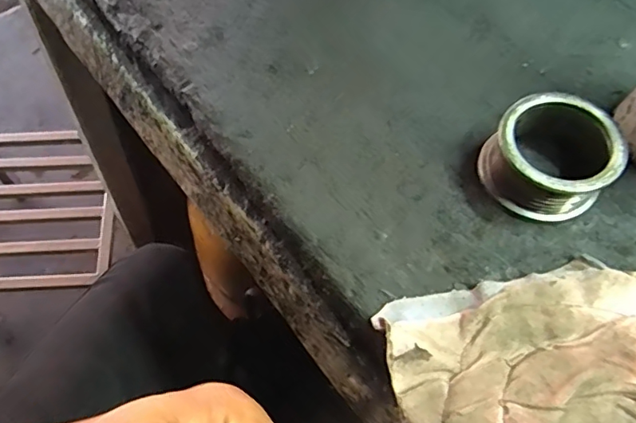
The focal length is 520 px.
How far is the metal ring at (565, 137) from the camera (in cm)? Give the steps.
Endpoints: (476, 159), (628, 159)
Real size ≈ 8.2 cm
Size in pixels = 628 - 476 = 152 px
Distance from the camera = focal length · real size / size in pixels = 520 · 8.2 / 152 = 28.1 cm
